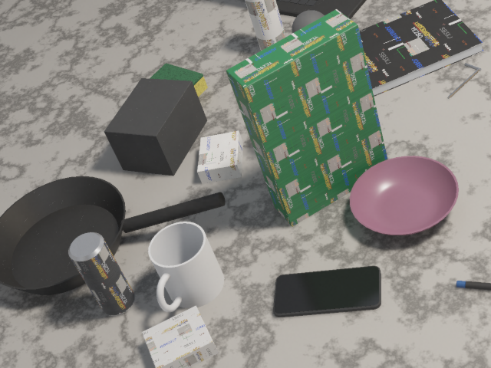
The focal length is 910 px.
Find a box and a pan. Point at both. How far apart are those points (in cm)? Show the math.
Box: at (220, 157), depth ~ 148.5 cm
Pan: at (64, 218), depth ~ 152.1 cm
Gap in the image plane ~ 28.2 cm
Depth gap = 152.1 - 148.5 = 3.6 cm
Total distance = sqrt(gap in the image plane**2 + depth gap**2) = sqrt(28.2**2 + 3.6**2) = 28.4 cm
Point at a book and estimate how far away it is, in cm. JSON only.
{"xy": [416, 45], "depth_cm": 157.4}
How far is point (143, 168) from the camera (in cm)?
154.7
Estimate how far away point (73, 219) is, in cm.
151.3
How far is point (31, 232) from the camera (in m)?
1.519
